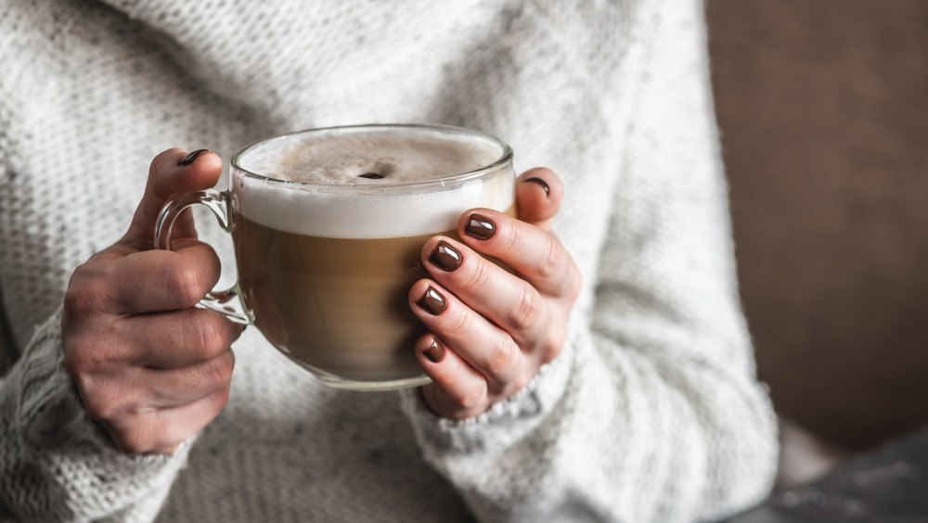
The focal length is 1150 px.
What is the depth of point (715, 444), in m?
0.66
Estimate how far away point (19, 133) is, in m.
0.54
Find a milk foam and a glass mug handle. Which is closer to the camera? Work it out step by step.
Milk foam: at (369, 194), depth ≈ 39.8 cm
Glass mug handle: at (222, 214), depth ≈ 44.3 cm
Compare the depths: 39.8 < 44.3
Closer: milk foam
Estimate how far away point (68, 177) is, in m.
0.56
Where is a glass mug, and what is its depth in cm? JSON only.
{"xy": [344, 238], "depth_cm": 40.7}
